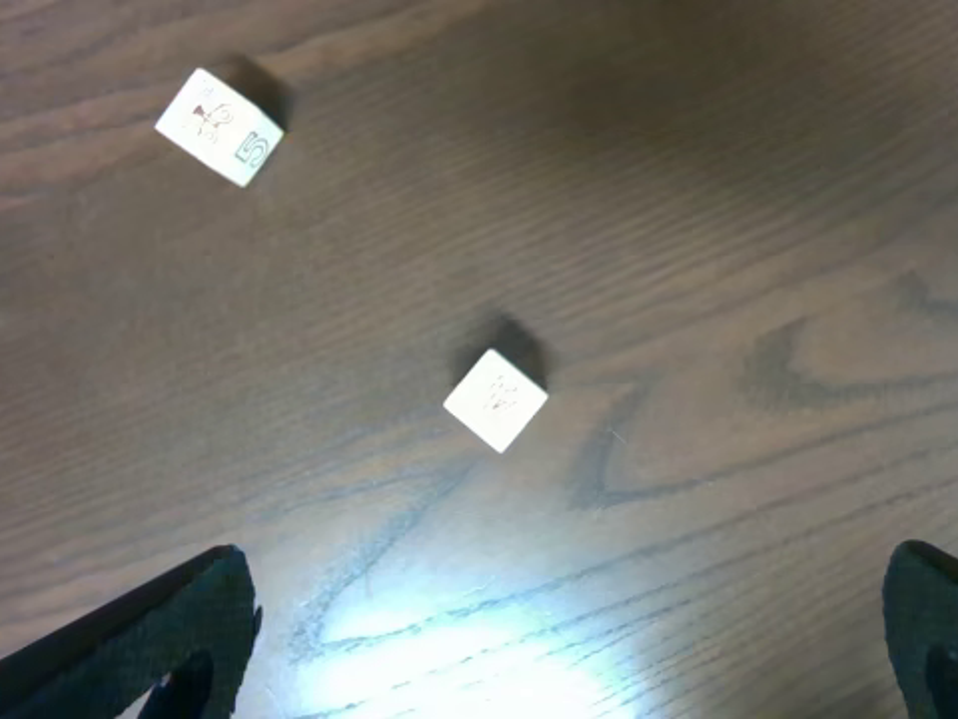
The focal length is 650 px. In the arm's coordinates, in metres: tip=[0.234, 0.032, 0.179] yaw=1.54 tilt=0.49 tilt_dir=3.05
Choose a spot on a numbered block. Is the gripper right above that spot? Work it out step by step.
Numbered block: at (212, 122)
Where the gripper would land: (547, 461)
Offset right in the picture ~ -0.133 m
Offset up in the picture ~ 0.135 m
Picture right, in the arm's axes = (cos(yaw), sin(yaw)) = (cos(1.54), sin(1.54)) = (0.031, 1.000)
Picture up, in the arm's axes = (-sin(yaw), cos(yaw)) = (-1.000, 0.031)
Move = offset right * picture right + offset up * picture up = -0.133 * (0.031, 1.000) + 0.135 * (-1.000, 0.031) = (-0.139, -0.129) m
New position = tip + move = (0.234, 0.032) + (-0.139, -0.129) = (0.095, -0.097) m
Distance to move = sqrt((-0.139)**2 + (-0.129)**2) = 0.190 m
Lined up (within 0.02 m)? 0.190 >= 0.02, so no
